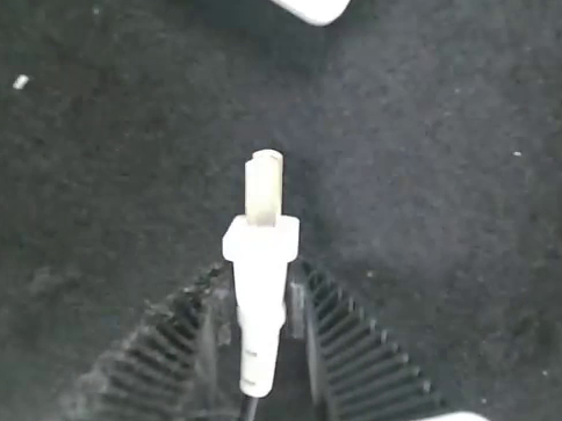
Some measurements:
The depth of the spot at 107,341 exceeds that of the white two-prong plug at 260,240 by 0.9 inches.
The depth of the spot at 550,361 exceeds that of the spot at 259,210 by 1.1 inches.
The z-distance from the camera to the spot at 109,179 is 4.6 inches.
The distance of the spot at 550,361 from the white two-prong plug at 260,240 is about 3.2 inches.
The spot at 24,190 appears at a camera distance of 4.6 inches.
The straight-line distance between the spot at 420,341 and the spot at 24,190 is 3.8 inches.
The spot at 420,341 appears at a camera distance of 5.1 inches.
